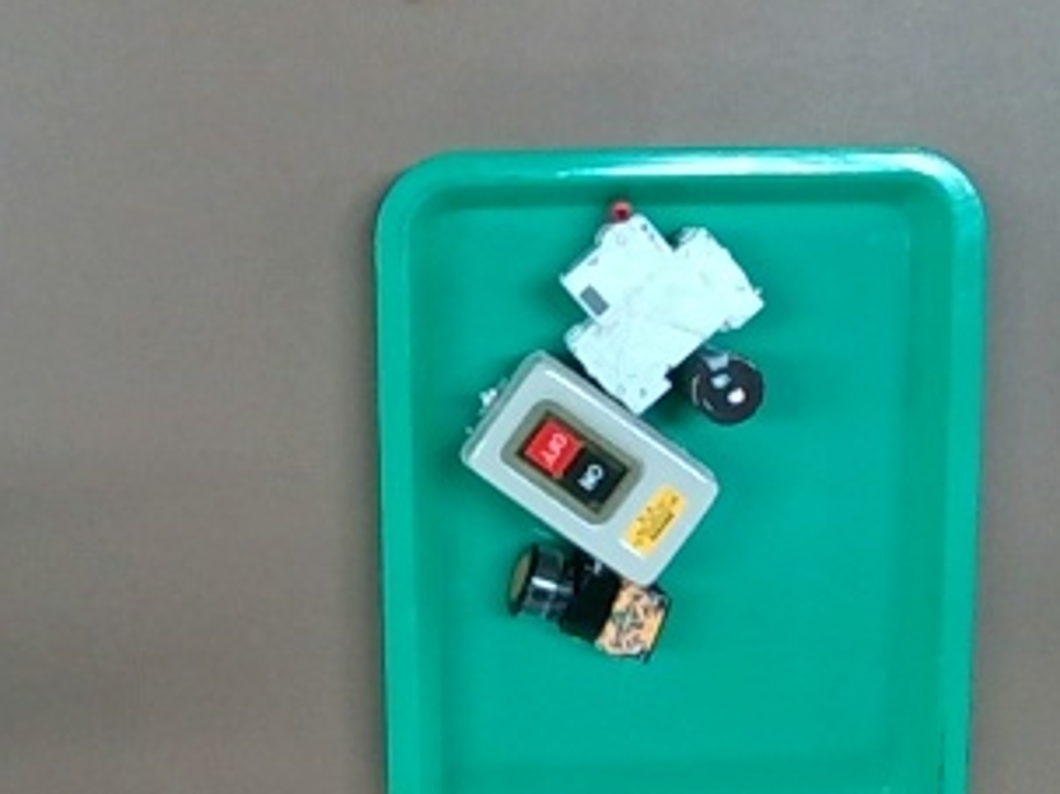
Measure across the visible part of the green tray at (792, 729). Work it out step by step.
Actual span ≈ 26.2 cm
Edge pixels: (383, 517), (974, 517)
Apparent span = 974 − 383 = 591 px
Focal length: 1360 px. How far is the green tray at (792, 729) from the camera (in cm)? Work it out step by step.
Distance = focal length × actual span / apparent span = 1360 × 26.2 / 591 = 60.3 cm
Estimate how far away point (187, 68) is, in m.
0.597
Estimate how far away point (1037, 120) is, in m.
0.602
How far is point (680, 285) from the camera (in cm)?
57.8
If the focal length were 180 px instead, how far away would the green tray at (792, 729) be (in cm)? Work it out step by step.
Distance = focal length × actual span / apparent span = 180 × 26.2 / 591 = 8.0 cm
